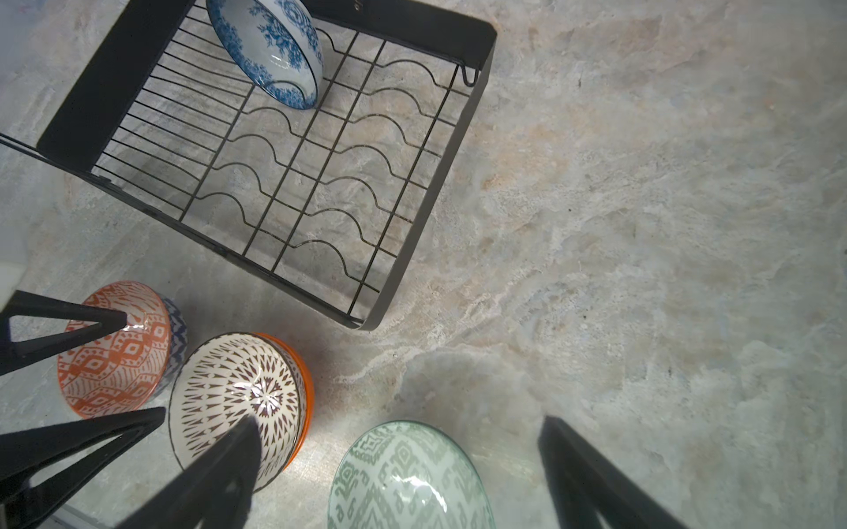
Would a gripper starting at the right edge of the image have more or less risk of hitting the blue-white floral bowl seen at (266, 31) than one at the left edge?
Less.
Turned upside down by a half turn, would the image show the blue-white floral bowl seen at (266, 31) in its right half?
Yes.
